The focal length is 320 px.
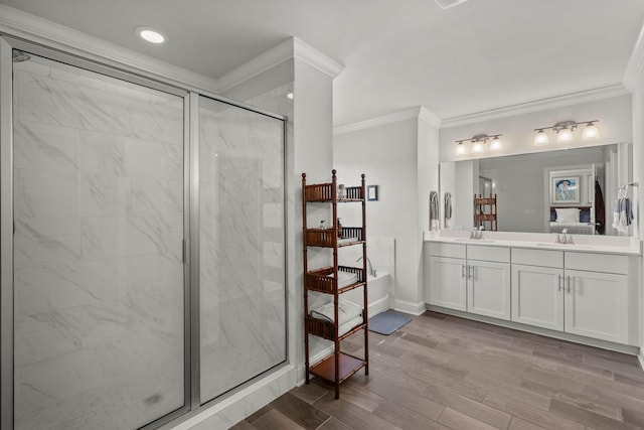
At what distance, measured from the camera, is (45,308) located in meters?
1.39

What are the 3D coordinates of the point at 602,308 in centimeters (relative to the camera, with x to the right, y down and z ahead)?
(252, 84, 284)

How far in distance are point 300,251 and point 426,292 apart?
225 centimetres

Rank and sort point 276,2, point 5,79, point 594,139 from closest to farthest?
1. point 5,79
2. point 276,2
3. point 594,139

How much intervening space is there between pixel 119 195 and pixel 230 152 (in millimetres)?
723

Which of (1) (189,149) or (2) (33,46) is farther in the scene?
(1) (189,149)

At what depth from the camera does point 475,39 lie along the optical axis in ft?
7.50

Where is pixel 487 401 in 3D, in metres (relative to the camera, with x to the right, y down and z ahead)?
(1.10, 1.24, 2.11)

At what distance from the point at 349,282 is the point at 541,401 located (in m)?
1.48

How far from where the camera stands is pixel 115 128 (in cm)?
162

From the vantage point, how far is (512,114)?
12.2ft

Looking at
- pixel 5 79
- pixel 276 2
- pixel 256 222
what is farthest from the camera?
pixel 256 222

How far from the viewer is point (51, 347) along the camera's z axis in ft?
4.63

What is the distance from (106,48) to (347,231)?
2228 millimetres

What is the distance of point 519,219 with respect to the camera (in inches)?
145

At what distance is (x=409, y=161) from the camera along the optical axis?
3.87m

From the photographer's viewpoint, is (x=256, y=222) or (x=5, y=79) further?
(x=256, y=222)

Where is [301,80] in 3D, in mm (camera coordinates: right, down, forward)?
(-155, -1015, 2381)

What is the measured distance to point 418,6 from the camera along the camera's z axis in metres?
1.92

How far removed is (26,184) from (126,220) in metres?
0.41

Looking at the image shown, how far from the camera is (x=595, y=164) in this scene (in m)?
3.26

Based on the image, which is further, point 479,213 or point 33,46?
point 479,213

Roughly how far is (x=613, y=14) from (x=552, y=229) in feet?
7.09
